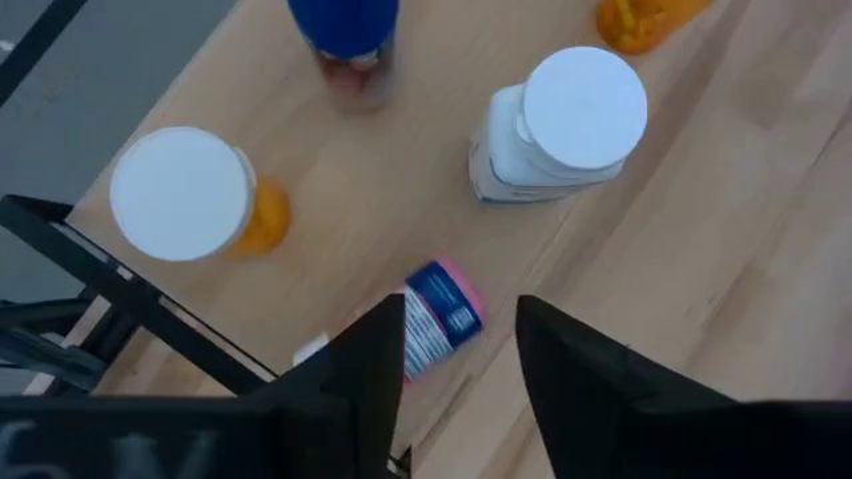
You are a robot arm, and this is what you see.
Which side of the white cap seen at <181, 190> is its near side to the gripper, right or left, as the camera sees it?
Right
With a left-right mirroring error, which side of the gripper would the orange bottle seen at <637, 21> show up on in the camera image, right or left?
Left
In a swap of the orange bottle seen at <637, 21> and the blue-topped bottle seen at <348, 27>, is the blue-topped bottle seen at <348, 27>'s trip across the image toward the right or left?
Right
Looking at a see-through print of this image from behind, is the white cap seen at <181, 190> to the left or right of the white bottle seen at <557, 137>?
Right
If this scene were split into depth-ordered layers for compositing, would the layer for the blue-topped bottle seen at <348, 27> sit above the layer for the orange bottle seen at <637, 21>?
Yes
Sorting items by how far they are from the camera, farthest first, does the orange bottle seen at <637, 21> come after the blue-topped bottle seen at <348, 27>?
No
